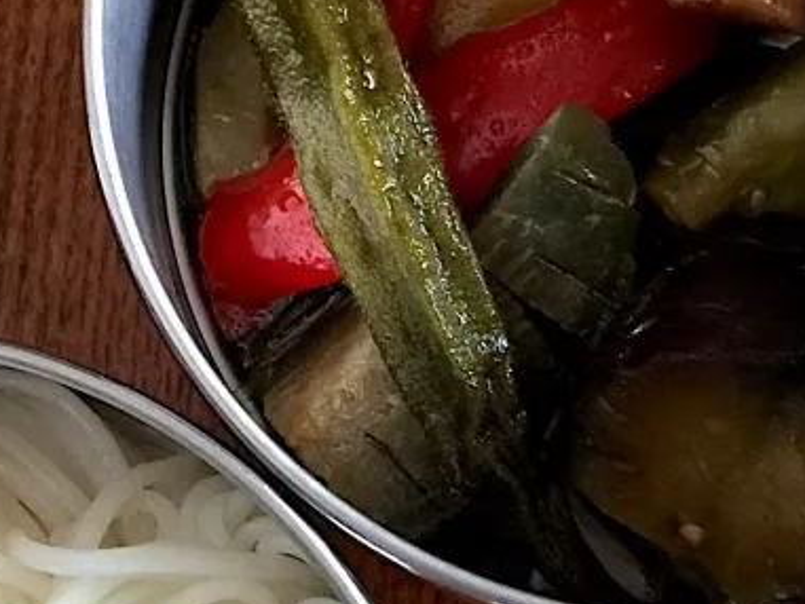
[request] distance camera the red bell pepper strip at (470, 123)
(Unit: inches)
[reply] 12.5
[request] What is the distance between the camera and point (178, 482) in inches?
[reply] 12.7
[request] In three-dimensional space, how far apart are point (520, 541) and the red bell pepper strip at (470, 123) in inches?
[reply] 1.8
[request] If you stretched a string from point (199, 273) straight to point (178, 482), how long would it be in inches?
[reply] 0.9
